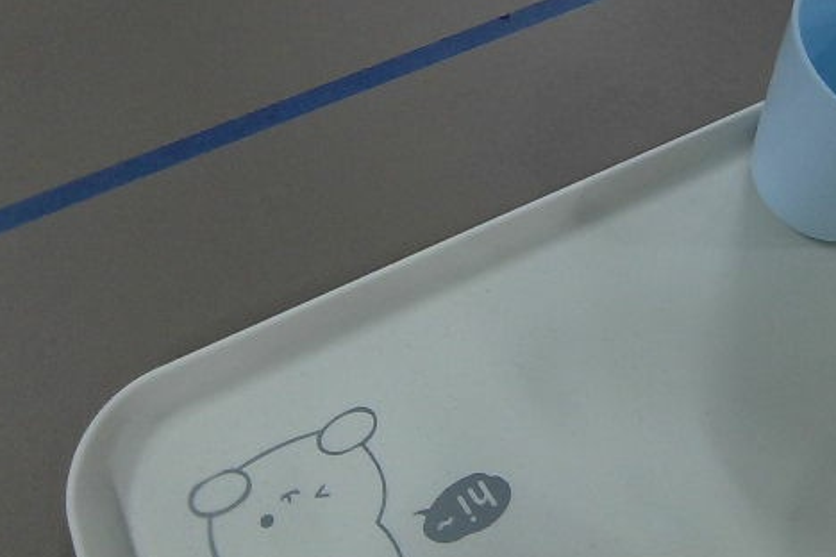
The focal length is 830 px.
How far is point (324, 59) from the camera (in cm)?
33.0
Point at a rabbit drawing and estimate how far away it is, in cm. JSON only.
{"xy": [299, 529], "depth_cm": 24.7}
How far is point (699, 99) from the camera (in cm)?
32.9
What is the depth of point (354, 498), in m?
0.252
